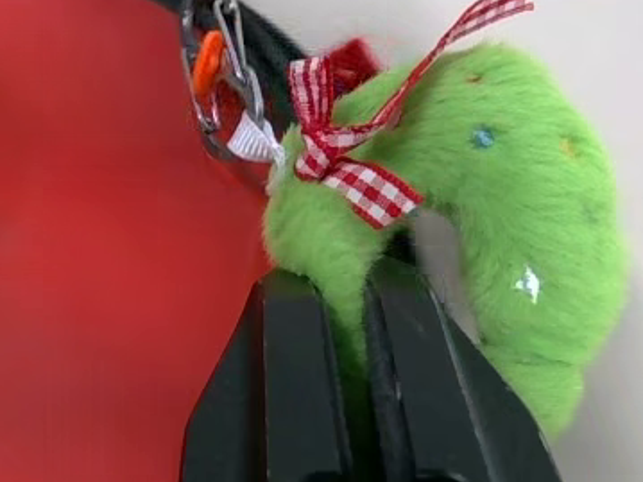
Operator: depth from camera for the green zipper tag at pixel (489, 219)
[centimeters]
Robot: 9.8 centimeters
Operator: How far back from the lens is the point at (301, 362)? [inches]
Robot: 2.8 inches
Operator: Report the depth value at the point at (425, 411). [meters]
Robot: 0.068 meters
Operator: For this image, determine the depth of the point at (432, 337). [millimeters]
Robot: 77 millimeters
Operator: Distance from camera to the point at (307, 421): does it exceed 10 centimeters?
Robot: no
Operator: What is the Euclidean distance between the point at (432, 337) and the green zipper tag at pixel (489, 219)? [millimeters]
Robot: 27 millimeters
